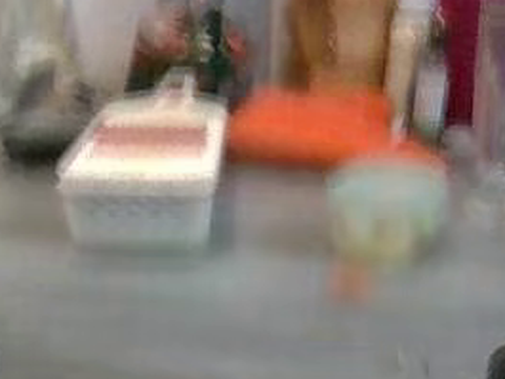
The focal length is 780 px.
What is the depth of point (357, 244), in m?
0.478
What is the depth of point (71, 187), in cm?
47.6
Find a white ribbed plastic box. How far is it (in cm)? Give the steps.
Location: (140, 172)
Endpoints: (61, 162), (220, 162)
Span in the image = 220 − 61 = 159 px
True span ≈ 9.9 cm
Distance = focal length × true span ÷ span in the image = 780 × 9.9 ÷ 159 = 48.6 cm
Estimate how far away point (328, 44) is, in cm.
79.3
